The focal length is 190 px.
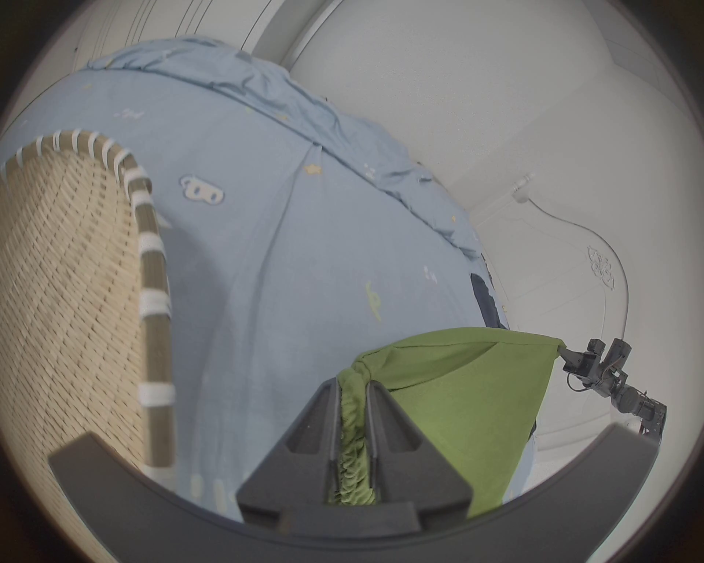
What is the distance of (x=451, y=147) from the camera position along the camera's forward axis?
1.199 meters

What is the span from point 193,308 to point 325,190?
0.820 ft

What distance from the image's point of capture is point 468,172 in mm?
1343

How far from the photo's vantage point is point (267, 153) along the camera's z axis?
23.9cm

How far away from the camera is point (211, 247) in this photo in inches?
5.40

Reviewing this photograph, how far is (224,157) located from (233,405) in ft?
0.881

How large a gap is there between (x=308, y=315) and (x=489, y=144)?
189.3 centimetres

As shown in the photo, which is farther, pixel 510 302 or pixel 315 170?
pixel 510 302

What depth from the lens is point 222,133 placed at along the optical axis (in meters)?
0.200

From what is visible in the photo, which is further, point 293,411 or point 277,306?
point 277,306

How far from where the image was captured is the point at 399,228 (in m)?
0.391

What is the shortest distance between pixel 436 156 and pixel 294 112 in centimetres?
139.1

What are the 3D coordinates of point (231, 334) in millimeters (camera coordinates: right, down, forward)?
(-86, 38, 120)

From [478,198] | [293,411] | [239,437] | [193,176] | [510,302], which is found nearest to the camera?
[239,437]

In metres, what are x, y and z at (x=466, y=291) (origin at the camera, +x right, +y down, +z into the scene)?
(0.332, 0.028, 0.503)

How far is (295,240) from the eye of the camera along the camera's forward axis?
7.88 inches

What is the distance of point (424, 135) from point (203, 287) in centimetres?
162.6

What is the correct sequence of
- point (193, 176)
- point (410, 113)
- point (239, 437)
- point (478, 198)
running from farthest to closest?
point (478, 198)
point (410, 113)
point (193, 176)
point (239, 437)

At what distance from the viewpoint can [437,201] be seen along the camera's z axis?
0.569 m

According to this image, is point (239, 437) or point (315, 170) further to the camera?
point (315, 170)

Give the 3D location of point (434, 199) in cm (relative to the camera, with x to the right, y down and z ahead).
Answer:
(26.8, -26.9, 56.0)

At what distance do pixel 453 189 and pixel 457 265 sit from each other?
129.5cm

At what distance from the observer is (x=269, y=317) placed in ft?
0.477
